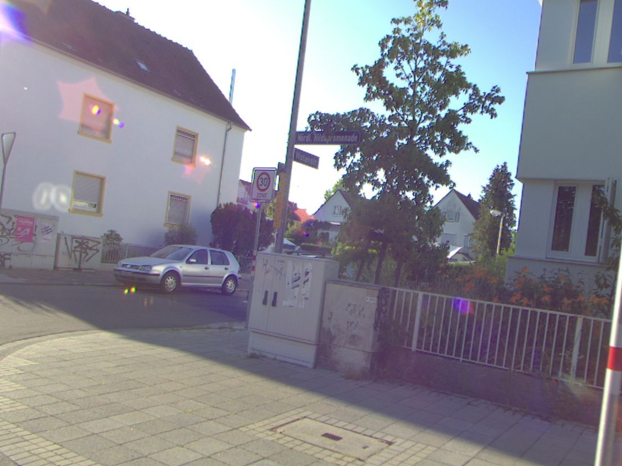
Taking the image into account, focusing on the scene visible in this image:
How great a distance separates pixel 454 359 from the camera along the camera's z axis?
6437mm

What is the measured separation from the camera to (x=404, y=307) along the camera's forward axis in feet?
27.9

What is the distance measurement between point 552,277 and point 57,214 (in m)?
19.0

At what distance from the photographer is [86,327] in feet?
31.3

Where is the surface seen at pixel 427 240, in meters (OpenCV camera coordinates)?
(1.84, 0.12, 8.56)

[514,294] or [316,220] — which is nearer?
[514,294]

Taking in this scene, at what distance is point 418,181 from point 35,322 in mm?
6516

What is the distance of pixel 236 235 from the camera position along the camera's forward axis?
24995mm

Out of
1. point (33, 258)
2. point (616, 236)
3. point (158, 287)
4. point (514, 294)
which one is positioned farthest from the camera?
point (33, 258)

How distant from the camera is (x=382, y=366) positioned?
6.83 meters

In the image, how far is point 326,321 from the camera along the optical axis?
23.2 ft

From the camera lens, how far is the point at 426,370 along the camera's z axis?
6554mm

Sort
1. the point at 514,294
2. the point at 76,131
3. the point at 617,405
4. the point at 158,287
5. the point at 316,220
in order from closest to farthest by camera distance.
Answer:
the point at 617,405 < the point at 514,294 < the point at 158,287 < the point at 76,131 < the point at 316,220

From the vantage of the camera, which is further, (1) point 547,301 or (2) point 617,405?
(1) point 547,301

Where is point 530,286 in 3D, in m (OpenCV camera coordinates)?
(2.85, 0.66, 6.86)

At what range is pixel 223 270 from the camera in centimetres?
1759

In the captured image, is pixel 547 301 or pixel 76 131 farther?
pixel 76 131

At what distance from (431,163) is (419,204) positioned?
0.69m

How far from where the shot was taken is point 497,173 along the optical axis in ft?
204

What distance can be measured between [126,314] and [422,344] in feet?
22.5

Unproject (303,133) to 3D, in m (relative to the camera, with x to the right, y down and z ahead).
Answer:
(-0.10, -1.43, 8.40)

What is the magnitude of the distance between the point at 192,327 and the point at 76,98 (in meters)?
14.4

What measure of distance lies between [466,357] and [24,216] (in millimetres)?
14523
